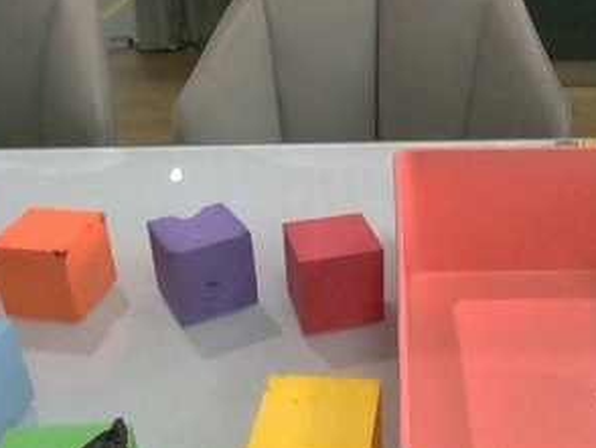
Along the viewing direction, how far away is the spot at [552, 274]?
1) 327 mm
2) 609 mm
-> 2
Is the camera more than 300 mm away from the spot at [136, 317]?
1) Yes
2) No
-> 1
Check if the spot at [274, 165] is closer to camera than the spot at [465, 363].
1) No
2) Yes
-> 1
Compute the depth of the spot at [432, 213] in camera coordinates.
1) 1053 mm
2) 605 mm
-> 2
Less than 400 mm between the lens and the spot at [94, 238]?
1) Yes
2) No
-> 2
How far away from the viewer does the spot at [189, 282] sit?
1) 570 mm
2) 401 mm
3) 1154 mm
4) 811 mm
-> 1
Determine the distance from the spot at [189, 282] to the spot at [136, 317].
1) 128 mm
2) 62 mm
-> 2
